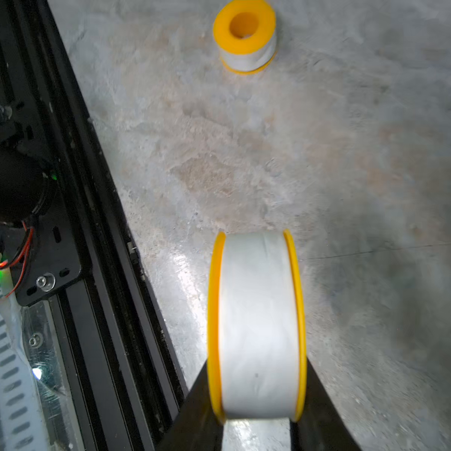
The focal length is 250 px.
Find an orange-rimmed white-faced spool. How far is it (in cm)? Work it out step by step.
Position in the image: (255, 309)
Edges: (207, 328), (304, 324)
Apparent span = sqrt((304 - 207)^2 + (328 - 324)^2) = 97 px
Real span ≈ 2.7 cm
Depth = focal length * real span / apparent span = 250 * 2.7 / 97 = 7.0 cm
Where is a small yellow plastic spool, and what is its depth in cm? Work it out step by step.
Position in the image: (245, 24)
Edges: (214, 37), (276, 37)
Apparent span = 276 - 214 = 62 px
Real span ≈ 5.6 cm
Depth = focal length * real span / apparent span = 250 * 5.6 / 62 = 22.6 cm
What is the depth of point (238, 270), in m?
0.076
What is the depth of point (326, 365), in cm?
19.4
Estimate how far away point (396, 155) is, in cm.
21.2
